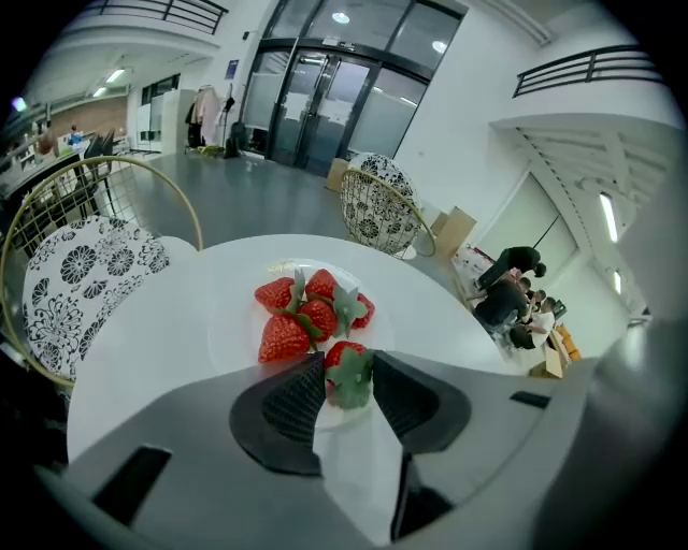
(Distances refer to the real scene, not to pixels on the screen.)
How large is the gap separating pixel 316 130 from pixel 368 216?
10.789ft

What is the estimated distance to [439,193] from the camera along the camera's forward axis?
256.1 cm

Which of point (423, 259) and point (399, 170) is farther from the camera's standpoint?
point (423, 259)

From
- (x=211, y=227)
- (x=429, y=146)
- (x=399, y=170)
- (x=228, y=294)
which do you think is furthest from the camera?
(x=429, y=146)

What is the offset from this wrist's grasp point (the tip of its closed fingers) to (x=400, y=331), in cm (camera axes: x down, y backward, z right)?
(1.4, -7.5, 5.8)

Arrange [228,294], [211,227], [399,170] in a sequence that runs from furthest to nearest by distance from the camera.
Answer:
[211,227]
[399,170]
[228,294]

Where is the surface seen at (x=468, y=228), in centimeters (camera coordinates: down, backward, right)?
(-95.8, -274.1, 246.4)

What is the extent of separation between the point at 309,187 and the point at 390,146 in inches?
67.41

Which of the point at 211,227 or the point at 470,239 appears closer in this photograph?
the point at 211,227

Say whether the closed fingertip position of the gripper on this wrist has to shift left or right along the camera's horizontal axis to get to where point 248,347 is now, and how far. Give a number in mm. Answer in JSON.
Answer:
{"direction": "left", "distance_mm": 84}

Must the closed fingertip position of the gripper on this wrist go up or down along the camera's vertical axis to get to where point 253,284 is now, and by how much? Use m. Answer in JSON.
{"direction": "up", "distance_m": 0.045}

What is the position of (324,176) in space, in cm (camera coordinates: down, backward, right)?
(-209.3, -309.5, -44.6)

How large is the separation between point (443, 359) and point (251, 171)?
3.434 m

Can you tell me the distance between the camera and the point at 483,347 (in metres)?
0.216

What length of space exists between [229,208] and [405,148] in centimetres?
281.4

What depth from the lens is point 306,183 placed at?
8.929ft

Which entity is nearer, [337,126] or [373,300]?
[373,300]

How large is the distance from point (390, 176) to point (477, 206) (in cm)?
338.6

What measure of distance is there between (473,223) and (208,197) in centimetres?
439.3

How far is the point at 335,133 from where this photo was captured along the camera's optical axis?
249.3 centimetres

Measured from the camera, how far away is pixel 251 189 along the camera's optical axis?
193.7cm

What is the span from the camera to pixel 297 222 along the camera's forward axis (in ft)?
5.836

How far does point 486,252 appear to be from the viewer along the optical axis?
306.0 centimetres

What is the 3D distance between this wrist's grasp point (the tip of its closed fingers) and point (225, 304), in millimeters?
122

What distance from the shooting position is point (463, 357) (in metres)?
0.188

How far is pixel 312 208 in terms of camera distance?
6.935ft

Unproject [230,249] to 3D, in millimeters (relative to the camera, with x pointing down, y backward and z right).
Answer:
(-32, -176, -142)
